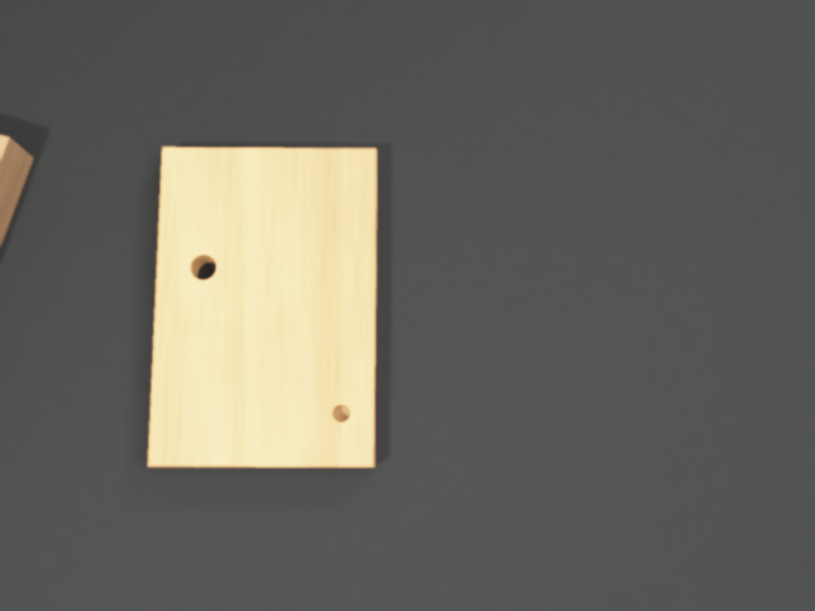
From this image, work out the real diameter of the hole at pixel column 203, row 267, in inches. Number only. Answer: 0.3
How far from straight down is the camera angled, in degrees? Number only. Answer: 9
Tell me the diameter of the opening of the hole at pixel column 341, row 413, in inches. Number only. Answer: 0.2
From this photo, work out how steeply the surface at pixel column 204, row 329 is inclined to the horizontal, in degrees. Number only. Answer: 0
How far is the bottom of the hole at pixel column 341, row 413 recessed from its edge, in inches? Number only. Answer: 0.2
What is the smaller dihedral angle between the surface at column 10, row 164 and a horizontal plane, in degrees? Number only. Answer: 90
